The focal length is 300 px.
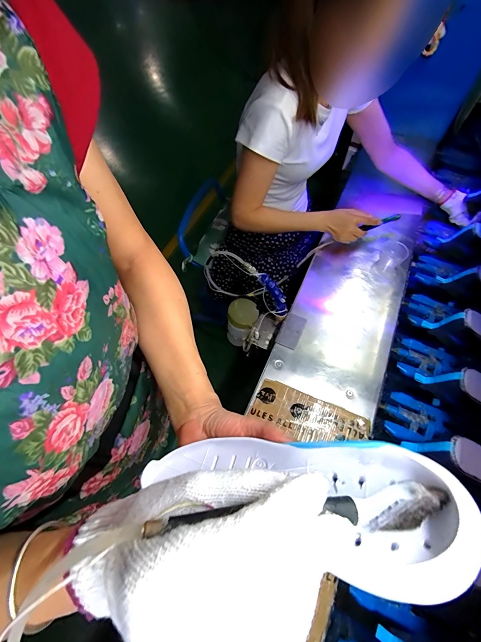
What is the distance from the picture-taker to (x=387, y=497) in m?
0.17

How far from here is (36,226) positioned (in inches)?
7.05

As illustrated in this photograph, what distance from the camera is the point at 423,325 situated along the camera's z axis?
70.2 centimetres

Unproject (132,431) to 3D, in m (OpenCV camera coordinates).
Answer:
(-0.130, 0.132, 0.364)

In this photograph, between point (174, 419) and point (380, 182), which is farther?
point (380, 182)

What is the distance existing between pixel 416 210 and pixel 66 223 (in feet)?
3.58

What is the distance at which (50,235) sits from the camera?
0.611 ft

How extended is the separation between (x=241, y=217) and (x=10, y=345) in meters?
0.68

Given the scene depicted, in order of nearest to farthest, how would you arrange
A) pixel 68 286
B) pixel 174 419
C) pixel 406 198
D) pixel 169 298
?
pixel 68 286
pixel 174 419
pixel 169 298
pixel 406 198

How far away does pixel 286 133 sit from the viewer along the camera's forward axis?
0.65 meters

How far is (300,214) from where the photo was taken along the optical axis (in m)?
0.76

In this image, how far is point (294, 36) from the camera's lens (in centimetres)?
57.6

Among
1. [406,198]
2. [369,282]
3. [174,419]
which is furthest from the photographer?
[406,198]

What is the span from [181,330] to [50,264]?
0.594 ft

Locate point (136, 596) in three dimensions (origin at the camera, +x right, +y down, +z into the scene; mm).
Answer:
(-41, 108, 120)

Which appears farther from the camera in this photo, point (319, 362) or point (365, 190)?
point (365, 190)

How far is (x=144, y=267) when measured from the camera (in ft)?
1.17

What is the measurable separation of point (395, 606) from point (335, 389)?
1.119 ft

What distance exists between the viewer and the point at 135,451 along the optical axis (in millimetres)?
378

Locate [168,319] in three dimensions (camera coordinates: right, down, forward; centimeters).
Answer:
(-8.3, -0.2, 35.1)

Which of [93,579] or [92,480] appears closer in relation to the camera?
[93,579]

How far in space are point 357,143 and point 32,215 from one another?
1300 millimetres

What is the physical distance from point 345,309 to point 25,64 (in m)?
0.67
